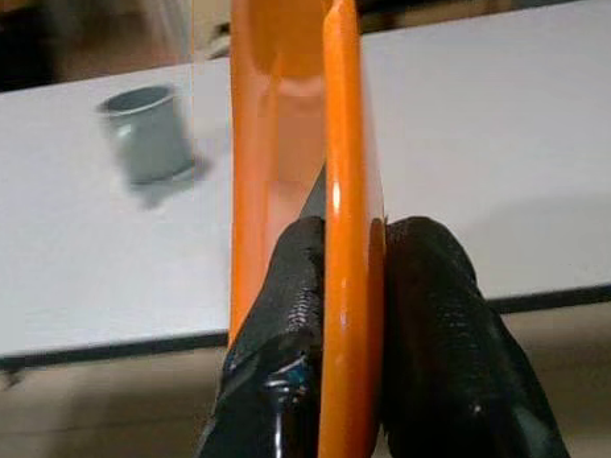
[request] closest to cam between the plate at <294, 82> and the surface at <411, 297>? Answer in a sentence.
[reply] Comparing the plate at <294, 82> and the surface at <411, 297>, the smaller distance from the camera belongs to the surface at <411, 297>.
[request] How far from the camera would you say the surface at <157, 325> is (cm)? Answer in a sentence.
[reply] In camera coordinates, the surface at <157, 325> has a depth of 35.4 centimetres.
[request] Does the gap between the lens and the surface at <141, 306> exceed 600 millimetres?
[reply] no
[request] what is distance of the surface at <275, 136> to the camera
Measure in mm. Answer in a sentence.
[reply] From the lens, the surface at <275, 136> is about 188 millimetres away.
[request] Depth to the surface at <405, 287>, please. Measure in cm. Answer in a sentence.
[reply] The surface at <405, 287> has a depth from the camera of 7.1 centimetres.
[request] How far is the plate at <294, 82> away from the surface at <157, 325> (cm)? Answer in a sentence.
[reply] The Euclidean distance from the plate at <294, 82> to the surface at <157, 325> measures 23.3 centimetres.
